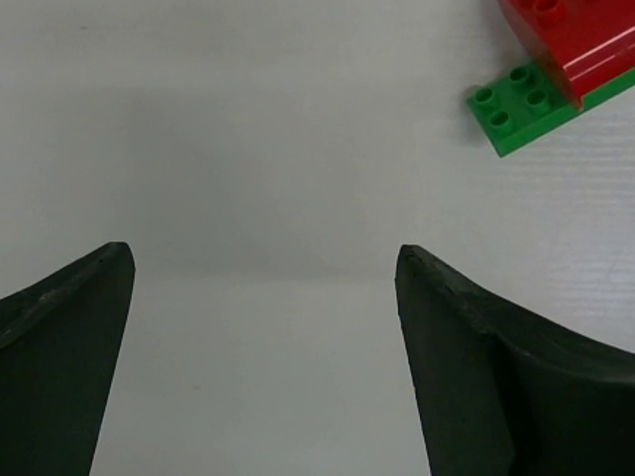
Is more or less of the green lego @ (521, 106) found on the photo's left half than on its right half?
Less

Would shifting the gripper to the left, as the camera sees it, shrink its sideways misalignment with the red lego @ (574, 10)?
No

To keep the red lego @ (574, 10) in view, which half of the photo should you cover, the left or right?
Left

